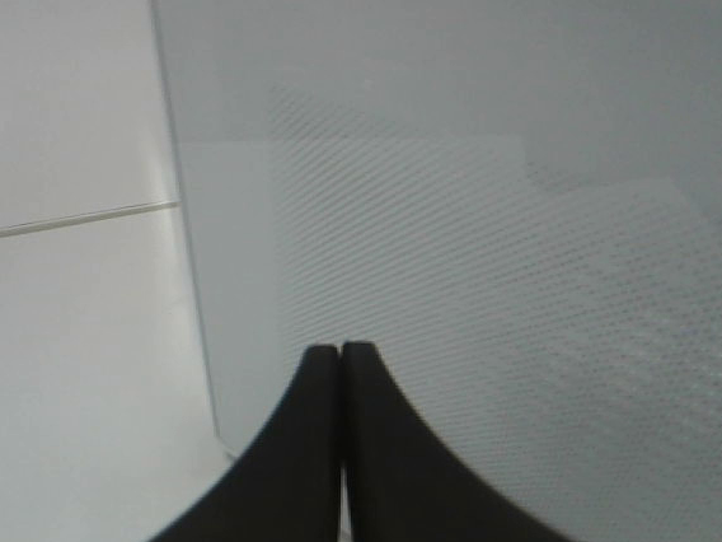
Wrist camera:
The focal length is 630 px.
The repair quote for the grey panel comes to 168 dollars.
**Question:** At what distance from the camera does the microwave door at 510,277 appear?
**Answer:** Approx. 16.3 centimetres.

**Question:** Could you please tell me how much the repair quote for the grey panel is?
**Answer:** 168 dollars

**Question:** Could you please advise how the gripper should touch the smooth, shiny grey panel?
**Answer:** Gently, to avoid scratching it

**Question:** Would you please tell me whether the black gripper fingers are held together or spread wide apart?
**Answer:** Held together

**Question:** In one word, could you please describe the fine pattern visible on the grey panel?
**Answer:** Striped

**Question:** How far back from the lens is the spot at 223,239?
**Answer:** Approx. 22.5 centimetres.

